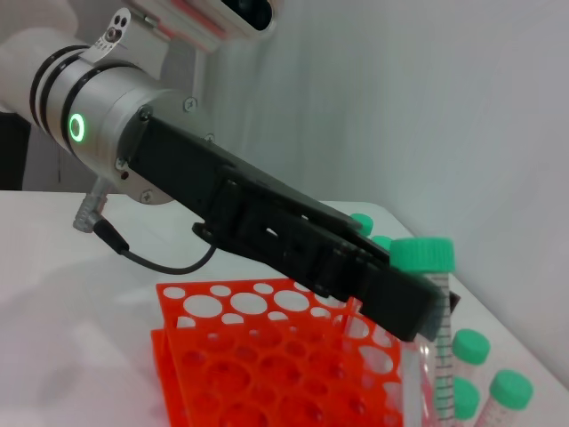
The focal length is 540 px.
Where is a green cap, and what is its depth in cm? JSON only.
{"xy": [510, 387], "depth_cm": 28.3}
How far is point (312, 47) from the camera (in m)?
0.952
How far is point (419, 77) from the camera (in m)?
0.681
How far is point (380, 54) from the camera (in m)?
0.762
